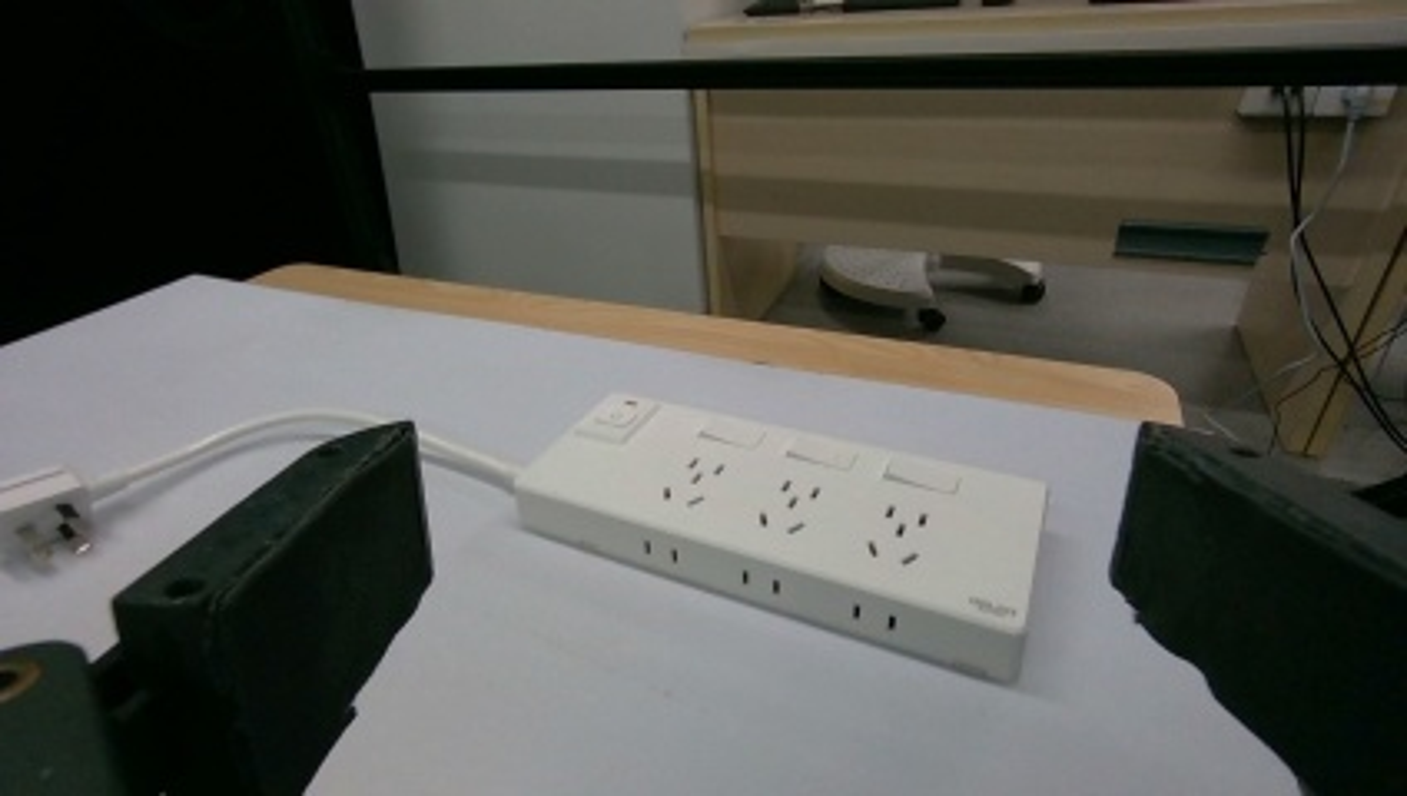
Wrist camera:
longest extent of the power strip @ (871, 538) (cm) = 21
